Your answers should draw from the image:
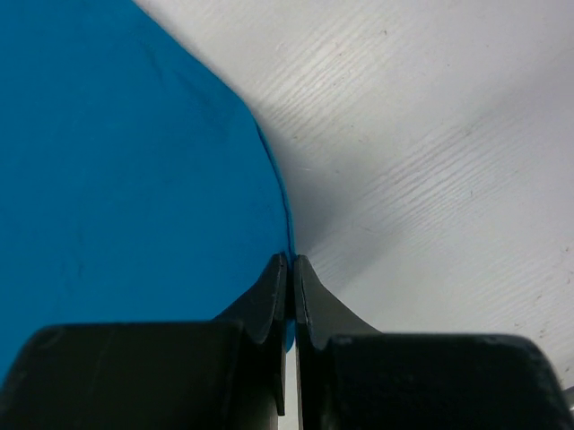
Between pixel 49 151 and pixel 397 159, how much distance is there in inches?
8.89

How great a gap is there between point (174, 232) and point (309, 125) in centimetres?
11.3

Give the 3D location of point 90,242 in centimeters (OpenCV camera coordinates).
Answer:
(-14.5, 1.5, 24.8)

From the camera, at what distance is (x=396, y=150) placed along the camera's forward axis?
0.20 m

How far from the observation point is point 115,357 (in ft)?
0.10

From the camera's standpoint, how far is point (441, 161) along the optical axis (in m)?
0.20

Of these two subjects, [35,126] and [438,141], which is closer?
[438,141]

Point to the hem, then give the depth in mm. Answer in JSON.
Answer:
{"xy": [286, 207], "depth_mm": 220}

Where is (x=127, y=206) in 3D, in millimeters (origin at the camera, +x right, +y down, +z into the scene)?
(-111, -9, 235)

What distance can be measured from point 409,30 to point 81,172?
220mm

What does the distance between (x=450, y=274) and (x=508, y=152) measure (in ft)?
0.25

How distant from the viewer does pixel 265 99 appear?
20.5 cm

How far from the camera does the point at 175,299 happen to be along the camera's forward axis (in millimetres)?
249

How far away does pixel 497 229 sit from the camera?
0.20 m

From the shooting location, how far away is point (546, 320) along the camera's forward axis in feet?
0.70

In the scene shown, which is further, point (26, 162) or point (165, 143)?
point (26, 162)

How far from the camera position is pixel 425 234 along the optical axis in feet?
0.69

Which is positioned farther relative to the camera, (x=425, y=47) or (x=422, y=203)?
(x=422, y=203)
